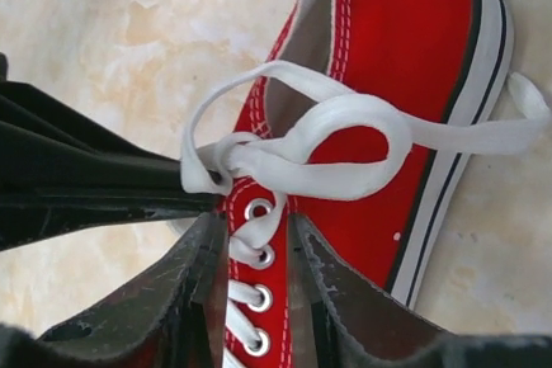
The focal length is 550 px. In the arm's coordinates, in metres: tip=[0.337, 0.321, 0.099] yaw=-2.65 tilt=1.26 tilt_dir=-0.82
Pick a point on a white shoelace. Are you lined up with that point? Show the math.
White shoelace: at (269, 160)
Going straight down, the gripper lands at: (389, 252)
Gap right in the picture ≈ 0.008 m, ignoring height (the point only appears left of the landing spot because of the viewpoint)
Gap up in the picture ≈ 0.016 m
Picture right, in the arm's axes = (cos(yaw), sin(yaw)) = (cos(-2.65), sin(-2.65)) = (-0.882, -0.472)
Picture up, in the arm's axes = (-sin(yaw), cos(yaw)) = (0.472, -0.882)
Move = gap right × picture right + gap up × picture up = 0.008 × (-0.882, -0.472) + 0.016 × (0.472, -0.882) = (0.000, -0.018) m
Goal = tip + move = (0.337, 0.321) + (0.000, -0.018) = (0.337, 0.303) m
Distance to move = √(0.000² + (-0.018)²) = 0.018 m
Lined up (within 0.02 m)? 0.018 < 0.02, so yes
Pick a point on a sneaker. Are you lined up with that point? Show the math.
Sneaker: at (377, 81)
Going straight down, the gripper lands at: (389, 252)
Gap right in the picture ≈ 0.026 m, ignoring height (the point only appears left of the landing spot because of the viewpoint)
Gap up in the picture ≈ 0.044 m
Picture right, in the arm's axes = (cos(yaw), sin(yaw)) = (cos(-2.65), sin(-2.65)) = (-0.882, -0.472)
Picture up, in the arm's axes = (-sin(yaw), cos(yaw)) = (0.472, -0.882)
Move = gap right × picture right + gap up × picture up = 0.026 × (-0.882, -0.472) + 0.044 × (0.472, -0.882) = (-0.002, -0.051) m
Goal = tip + move = (0.337, 0.321) + (-0.002, -0.051) = (0.335, 0.270) m
Distance to move = √((-0.002)² + (-0.051)²) = 0.051 m
Lined up (within 0.02 m)? 0.051 ≥ 0.02, so no
